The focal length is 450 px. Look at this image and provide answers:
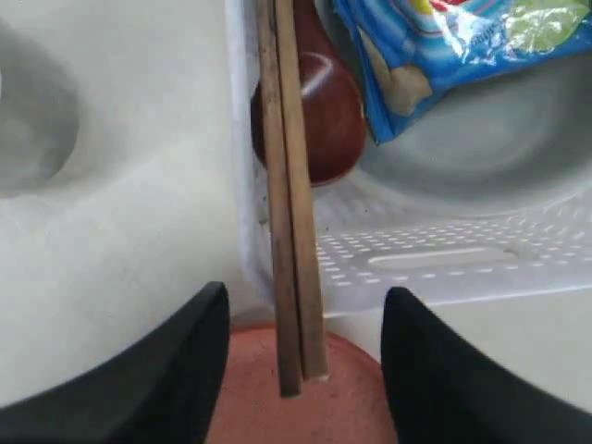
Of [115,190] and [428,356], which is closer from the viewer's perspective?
[428,356]

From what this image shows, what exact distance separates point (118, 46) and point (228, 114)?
2.13 inches

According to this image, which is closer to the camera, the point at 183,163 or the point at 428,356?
the point at 428,356

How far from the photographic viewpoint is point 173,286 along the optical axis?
0.683 feet

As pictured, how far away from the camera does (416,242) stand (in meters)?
0.215

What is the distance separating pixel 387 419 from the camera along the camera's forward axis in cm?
21.9

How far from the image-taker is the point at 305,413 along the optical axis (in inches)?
8.49

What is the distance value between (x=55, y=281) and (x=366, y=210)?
143 millimetres

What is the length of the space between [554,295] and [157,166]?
213mm

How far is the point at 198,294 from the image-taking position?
111 millimetres

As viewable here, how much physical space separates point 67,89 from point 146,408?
0.533ft

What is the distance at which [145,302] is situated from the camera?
206mm

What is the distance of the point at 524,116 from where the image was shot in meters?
0.226

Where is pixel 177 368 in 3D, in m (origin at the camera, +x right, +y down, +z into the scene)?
(-0.020, 0.028, 0.078)

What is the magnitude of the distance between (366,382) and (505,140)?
0.135 meters

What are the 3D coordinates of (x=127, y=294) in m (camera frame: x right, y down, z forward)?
(-0.075, 0.040, 0.205)

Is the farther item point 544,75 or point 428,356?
point 544,75

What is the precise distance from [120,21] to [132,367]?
0.168 metres

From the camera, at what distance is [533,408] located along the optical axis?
0.066 meters

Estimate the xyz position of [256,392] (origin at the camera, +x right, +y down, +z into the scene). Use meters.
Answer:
(-0.018, 0.087, 0.211)

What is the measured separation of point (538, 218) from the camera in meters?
0.229
